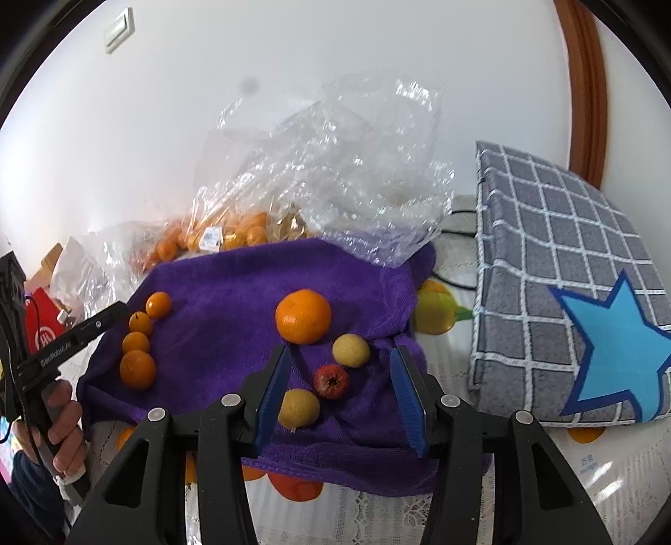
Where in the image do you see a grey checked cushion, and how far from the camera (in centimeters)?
(545, 235), 18.9 centimeters

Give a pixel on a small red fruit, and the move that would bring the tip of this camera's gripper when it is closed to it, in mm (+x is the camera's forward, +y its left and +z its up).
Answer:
(331, 380), offset (22, 6, -22)

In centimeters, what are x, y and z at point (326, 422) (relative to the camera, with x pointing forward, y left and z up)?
(14.1, 0.8, -8.4)

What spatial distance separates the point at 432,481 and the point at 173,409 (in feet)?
0.647

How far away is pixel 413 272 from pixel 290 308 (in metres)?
0.106

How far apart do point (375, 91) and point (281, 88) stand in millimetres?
219

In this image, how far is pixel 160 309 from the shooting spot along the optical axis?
248 mm

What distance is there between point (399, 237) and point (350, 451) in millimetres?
171

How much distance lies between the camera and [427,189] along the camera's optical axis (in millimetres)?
217

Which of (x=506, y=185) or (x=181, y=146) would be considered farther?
(x=181, y=146)

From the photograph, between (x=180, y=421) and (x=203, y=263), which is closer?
(x=180, y=421)

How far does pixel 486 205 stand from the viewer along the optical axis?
23.4 cm

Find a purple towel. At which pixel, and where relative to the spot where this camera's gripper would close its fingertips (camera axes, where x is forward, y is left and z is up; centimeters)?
(235,285), offset (15.3, 12.2, 3.6)

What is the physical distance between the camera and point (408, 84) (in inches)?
6.09

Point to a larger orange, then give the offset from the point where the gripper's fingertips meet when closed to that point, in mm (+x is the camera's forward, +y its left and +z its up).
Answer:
[303, 315], offset (52, 27, 14)

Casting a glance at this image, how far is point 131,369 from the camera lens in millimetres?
168

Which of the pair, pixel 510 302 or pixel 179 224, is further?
pixel 179 224

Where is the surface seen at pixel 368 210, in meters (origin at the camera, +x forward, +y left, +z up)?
(0.258, -0.029, 0.076)

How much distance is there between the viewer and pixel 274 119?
33.0 centimetres

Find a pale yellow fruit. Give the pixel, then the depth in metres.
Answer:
[351, 349], 0.166 metres

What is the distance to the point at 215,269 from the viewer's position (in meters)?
0.288

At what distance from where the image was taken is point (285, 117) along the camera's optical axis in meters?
0.328
